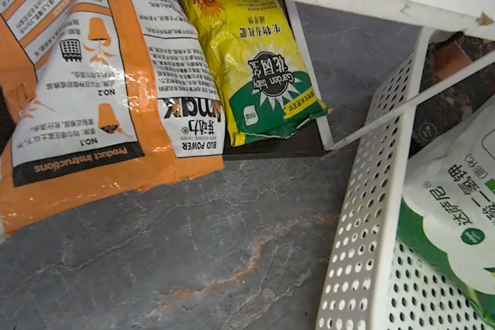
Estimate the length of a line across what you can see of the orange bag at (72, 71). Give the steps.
Physical size ~ 11.1 cm
Endpoints: (0, 84), (201, 50)
Size in pixels = sqrt((201 - 0)**2 + (84 - 50)**2) = 204 px
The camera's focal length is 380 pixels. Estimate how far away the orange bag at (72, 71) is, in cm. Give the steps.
Distance = focal length * physical size / size in pixels = 380 * 11.1 / 204 = 20.7 cm
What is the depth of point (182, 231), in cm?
25.9
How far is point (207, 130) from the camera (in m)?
0.227
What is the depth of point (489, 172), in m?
0.267
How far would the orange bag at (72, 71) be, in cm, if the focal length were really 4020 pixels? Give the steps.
Distance = focal length * physical size / size in pixels = 4020 * 11.1 / 204 = 218.7 cm
